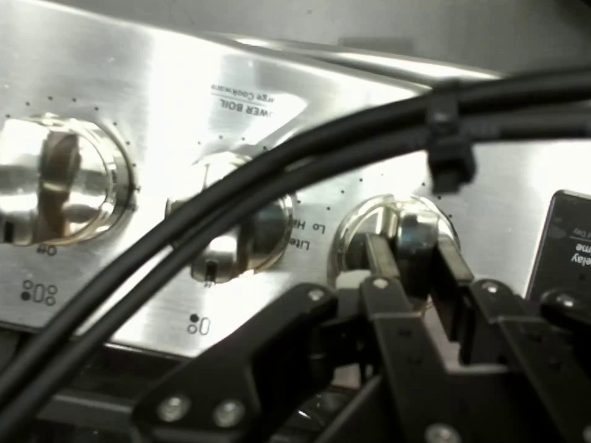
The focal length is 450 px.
whats closer to the camera point (205, 408) or point (73, 424)
Point (205, 408).
Is point (298, 32) further away from the camera than point (243, 247)?
Yes.
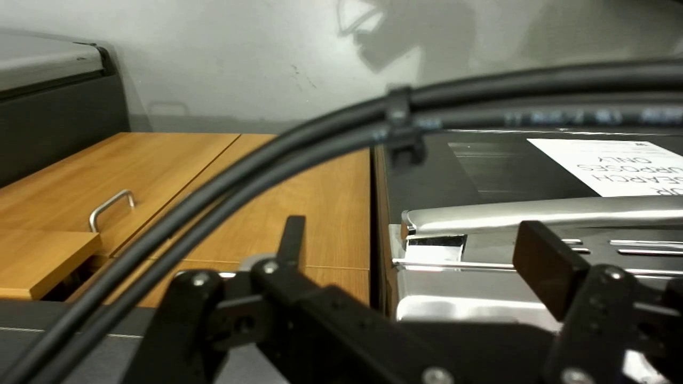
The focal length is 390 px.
whats closer to the camera point (573, 323) or point (527, 40)
Point (573, 323).
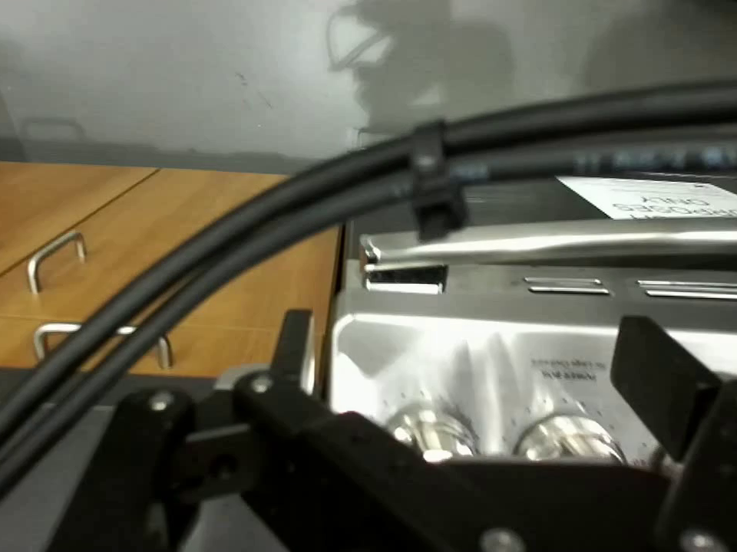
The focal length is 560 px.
whats closer to the camera point (162, 62) or point (289, 267)
Point (289, 267).
